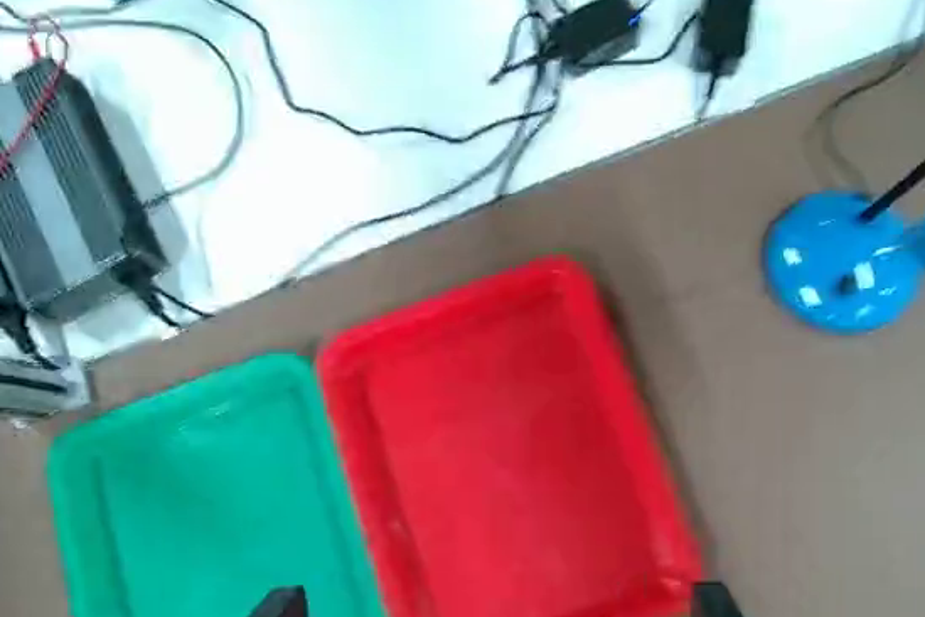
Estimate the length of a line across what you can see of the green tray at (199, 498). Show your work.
Real span ≈ 25.9 cm
Opposite edges: (72, 614), (357, 531)
Apparent span = √((357 - 72)² + (614 - 531)²) = 297 px
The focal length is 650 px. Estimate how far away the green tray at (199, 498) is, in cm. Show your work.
Depth = focal length × real span / apparent span = 650 × 25.9 / 297 = 56.7 cm
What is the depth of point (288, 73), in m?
0.695
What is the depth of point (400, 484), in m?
0.601
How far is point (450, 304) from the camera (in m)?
0.599
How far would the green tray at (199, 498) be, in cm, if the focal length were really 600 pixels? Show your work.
Depth = focal length × real span / apparent span = 600 × 25.9 / 297 = 52.3 cm
